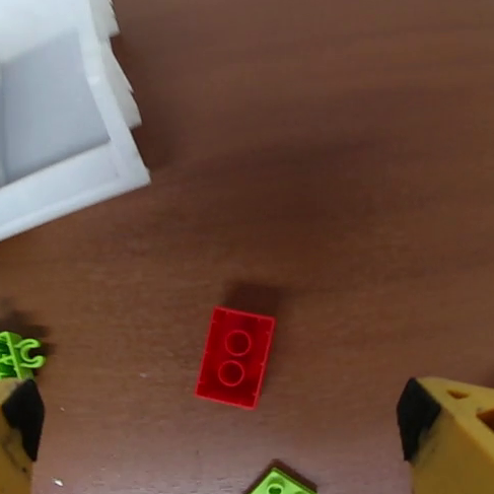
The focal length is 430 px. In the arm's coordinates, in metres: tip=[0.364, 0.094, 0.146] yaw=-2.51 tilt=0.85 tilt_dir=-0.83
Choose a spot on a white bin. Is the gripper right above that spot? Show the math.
White bin: at (33, 190)
Where the gripper would land: (266, 378)
Offset right in the picture ≈ -0.128 m
Offset up in the picture ≈ 0.098 m
Picture right, in the arm's axes = (cos(yaw), sin(yaw)) = (cos(-2.51), sin(-2.51)) = (-0.807, -0.590)
Picture up, in the arm's axes = (-sin(yaw), cos(yaw)) = (0.590, -0.807)
Move = offset right * picture right + offset up * picture up = -0.128 * (-0.807, -0.590) + 0.098 * (0.590, -0.807) = (0.161, -0.004) m
Goal = tip + move = (0.364, 0.094) + (0.161, -0.004) = (0.525, 0.090) m
Length of the move = sqrt(0.161^2 + (-0.004)^2) = 0.161 m
Lined up (within 0.02 m)? 0.161 >= 0.02, so no
